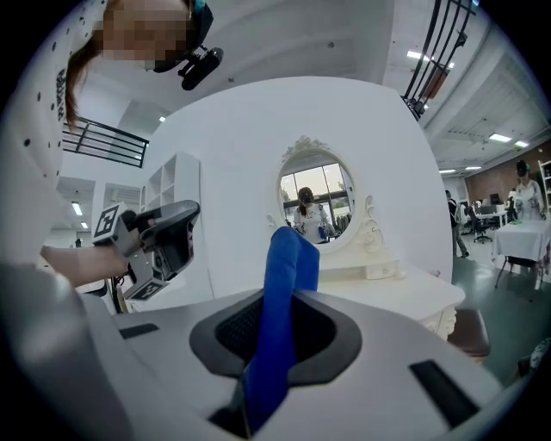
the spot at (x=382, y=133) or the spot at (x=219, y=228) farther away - the spot at (x=219, y=228)
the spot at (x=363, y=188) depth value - 61.7cm
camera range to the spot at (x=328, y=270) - 58.8cm
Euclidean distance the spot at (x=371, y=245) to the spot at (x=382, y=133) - 68.1cm
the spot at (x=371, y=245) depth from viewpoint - 59.8cm
